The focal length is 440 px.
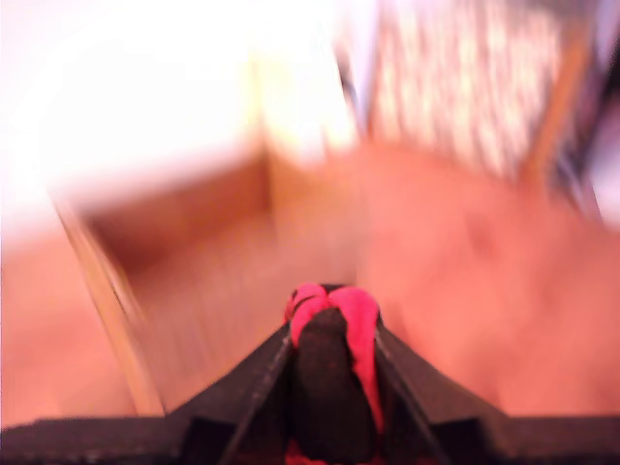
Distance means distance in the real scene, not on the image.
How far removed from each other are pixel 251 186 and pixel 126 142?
1.118 feet

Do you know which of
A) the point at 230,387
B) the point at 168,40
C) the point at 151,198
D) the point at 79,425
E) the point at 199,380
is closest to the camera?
the point at 79,425

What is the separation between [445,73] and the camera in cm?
67.3

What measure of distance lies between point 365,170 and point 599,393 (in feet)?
1.31

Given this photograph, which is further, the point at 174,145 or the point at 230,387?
the point at 174,145

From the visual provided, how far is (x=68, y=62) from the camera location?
0.50 meters

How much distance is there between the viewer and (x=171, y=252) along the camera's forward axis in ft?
1.05

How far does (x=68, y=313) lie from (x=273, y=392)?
0.41 m

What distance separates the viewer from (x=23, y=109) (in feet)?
1.62

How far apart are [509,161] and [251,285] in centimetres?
55.3

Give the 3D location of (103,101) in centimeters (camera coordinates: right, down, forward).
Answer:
(-26.3, -16.9, 55.1)

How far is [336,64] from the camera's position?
2.302 ft

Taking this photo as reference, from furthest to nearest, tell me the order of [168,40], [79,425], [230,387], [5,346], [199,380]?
[168,40] > [5,346] > [199,380] > [230,387] > [79,425]

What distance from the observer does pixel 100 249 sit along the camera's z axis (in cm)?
22.4

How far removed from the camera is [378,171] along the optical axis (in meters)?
0.64

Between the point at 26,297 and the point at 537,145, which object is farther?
the point at 537,145

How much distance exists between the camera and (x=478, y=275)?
1.514 ft

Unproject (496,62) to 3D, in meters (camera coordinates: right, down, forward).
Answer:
(0.257, -0.243, 0.615)

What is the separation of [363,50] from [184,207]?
0.56 metres

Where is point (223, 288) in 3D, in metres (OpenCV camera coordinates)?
(-0.045, 0.026, 0.220)

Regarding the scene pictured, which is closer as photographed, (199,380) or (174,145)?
(199,380)

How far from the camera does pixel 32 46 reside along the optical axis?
47.1cm

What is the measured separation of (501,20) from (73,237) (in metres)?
0.59
